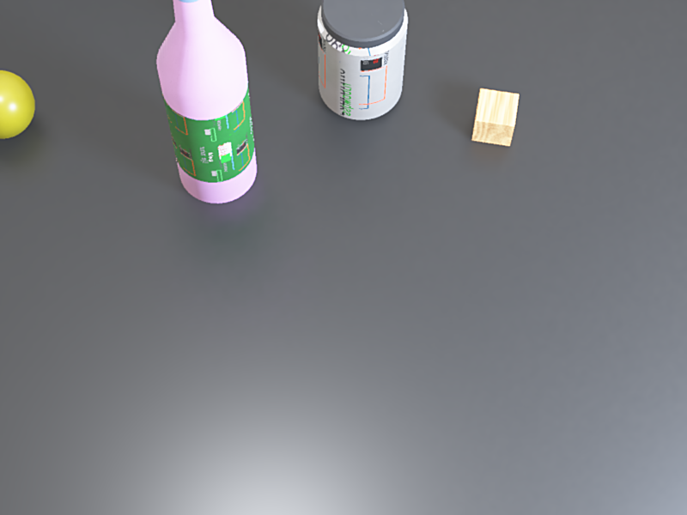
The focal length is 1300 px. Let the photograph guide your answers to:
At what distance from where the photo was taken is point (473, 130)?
4.264 feet

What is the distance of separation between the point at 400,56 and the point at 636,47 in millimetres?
275

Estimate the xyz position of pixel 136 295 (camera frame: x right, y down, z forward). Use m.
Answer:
(-0.194, 0.036, 1.224)

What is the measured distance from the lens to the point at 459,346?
120.3 centimetres

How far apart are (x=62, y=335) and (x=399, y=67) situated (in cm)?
41.0

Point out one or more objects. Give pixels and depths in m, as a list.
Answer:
- block [495,117]: 1.271 m

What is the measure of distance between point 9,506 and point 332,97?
0.495 metres

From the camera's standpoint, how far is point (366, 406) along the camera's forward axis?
3.858 ft

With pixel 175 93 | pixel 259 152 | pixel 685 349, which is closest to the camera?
pixel 175 93

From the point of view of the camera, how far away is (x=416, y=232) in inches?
49.45

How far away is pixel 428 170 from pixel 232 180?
0.646ft

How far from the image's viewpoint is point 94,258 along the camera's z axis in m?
1.241

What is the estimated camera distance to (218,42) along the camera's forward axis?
1.080 metres

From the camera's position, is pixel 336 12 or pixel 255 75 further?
pixel 255 75

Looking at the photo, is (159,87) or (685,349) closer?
(685,349)

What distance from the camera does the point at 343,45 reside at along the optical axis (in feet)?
3.966

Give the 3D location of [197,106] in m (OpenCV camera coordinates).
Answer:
(-0.126, -0.130, 1.116)

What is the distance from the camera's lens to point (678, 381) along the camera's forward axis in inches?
46.80
